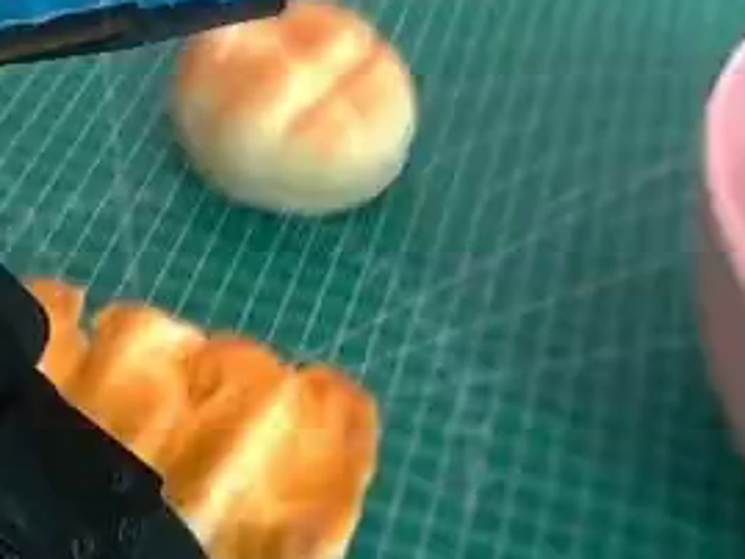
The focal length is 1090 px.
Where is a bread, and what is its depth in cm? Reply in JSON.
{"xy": [297, 101], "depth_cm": 32.6}
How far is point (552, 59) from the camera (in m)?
0.407
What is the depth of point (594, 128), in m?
0.383
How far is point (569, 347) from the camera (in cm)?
32.2
